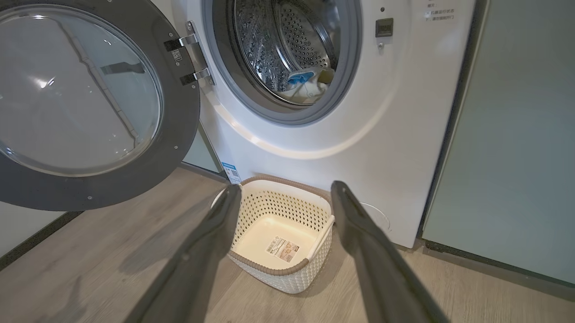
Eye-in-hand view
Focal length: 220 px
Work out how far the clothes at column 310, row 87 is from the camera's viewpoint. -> 0.55 m
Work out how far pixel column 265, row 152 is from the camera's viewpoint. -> 0.56 m
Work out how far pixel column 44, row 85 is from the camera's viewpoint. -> 0.35 m
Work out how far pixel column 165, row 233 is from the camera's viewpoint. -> 0.72 m
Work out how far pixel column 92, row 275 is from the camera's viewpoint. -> 0.64 m
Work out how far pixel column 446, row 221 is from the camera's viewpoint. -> 0.39 m
